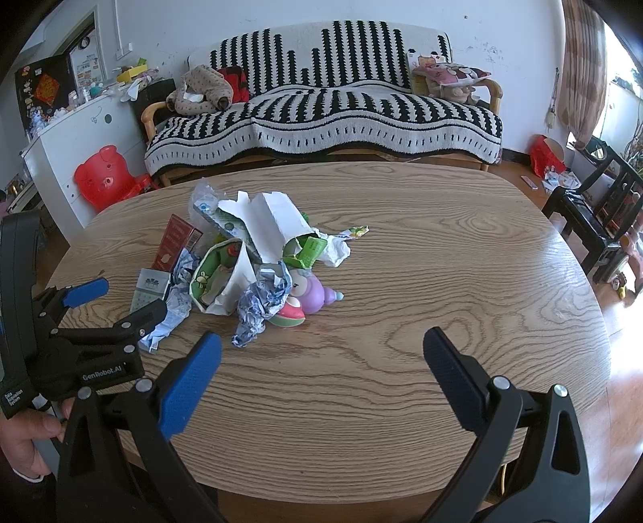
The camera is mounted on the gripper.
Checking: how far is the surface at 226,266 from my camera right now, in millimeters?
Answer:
260 millimeters.
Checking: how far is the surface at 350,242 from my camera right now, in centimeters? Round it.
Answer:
32 centimeters.
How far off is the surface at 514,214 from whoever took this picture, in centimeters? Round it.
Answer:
35 centimeters.
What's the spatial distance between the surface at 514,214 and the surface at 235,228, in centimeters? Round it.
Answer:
46 centimeters.
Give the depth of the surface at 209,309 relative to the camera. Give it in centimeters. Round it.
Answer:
21 centimeters.
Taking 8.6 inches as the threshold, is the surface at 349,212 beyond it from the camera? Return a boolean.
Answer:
True
